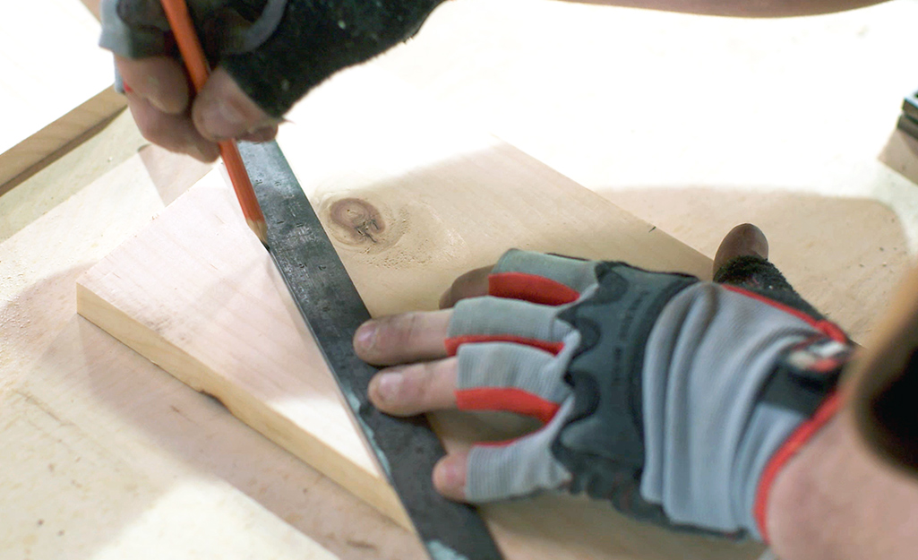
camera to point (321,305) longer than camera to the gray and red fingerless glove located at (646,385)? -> Yes
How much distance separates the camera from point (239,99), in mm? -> 426 millimetres
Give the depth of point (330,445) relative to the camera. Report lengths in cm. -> 44.8 centimetres
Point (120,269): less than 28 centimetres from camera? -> No
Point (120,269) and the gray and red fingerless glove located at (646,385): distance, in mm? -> 306 millimetres
